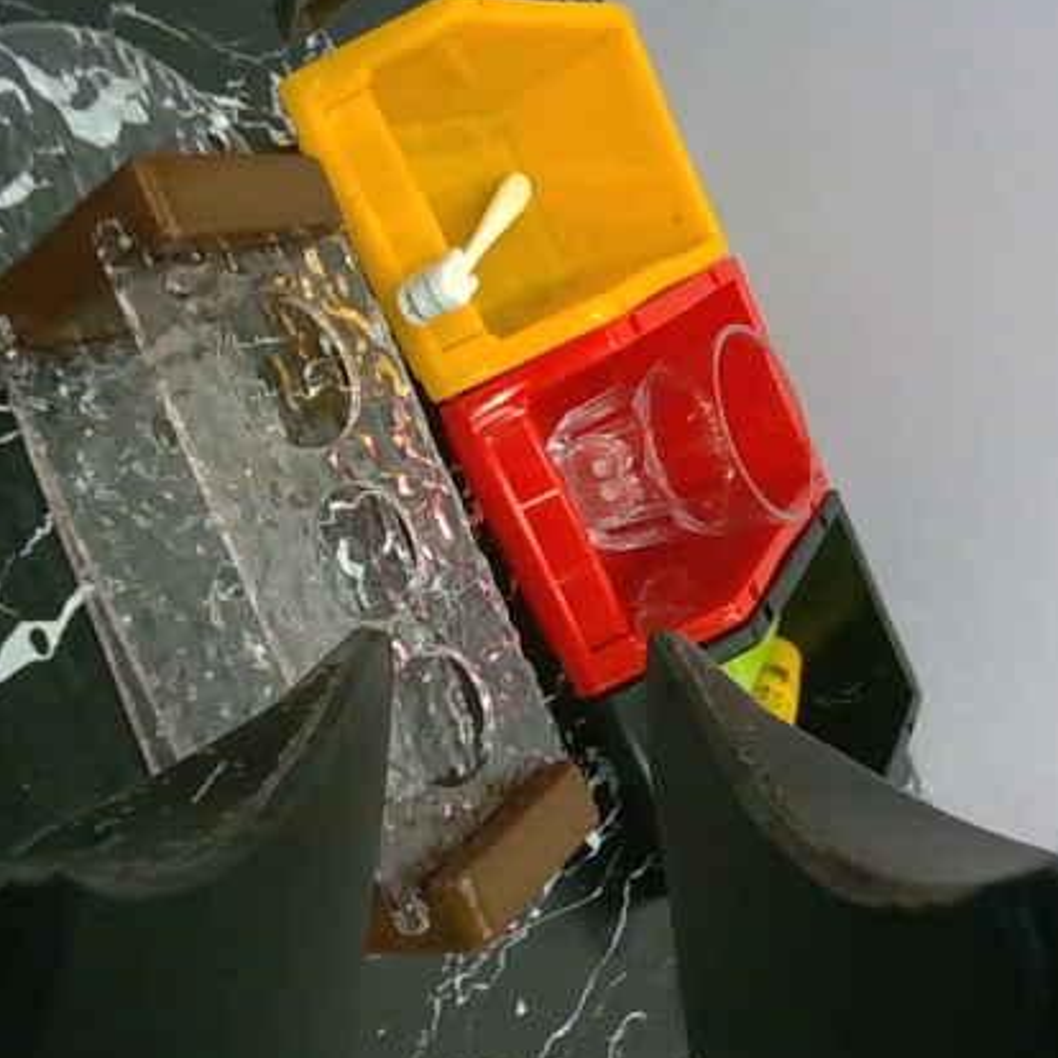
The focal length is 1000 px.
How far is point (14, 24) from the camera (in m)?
0.289
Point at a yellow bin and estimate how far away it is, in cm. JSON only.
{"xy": [468, 90], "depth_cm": 41.8}
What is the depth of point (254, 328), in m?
0.236
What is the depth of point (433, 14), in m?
0.331
